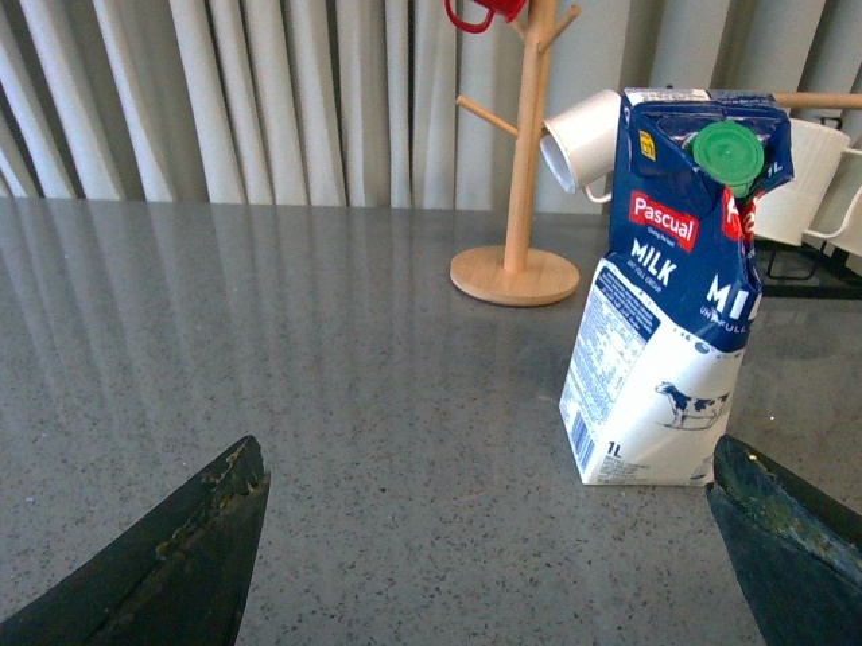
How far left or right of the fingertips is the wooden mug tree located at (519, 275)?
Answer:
Right: 8 cm
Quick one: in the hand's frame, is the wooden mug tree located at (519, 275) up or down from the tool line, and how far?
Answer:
Down: 15 cm
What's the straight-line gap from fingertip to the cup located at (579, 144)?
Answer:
Approximately 41 cm
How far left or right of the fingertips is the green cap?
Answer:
Right: 11 cm
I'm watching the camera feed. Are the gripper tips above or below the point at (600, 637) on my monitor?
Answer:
Above
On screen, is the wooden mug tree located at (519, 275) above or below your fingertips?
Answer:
Above
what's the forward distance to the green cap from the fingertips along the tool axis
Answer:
Approximately 15 cm
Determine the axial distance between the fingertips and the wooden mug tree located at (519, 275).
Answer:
Approximately 40 cm
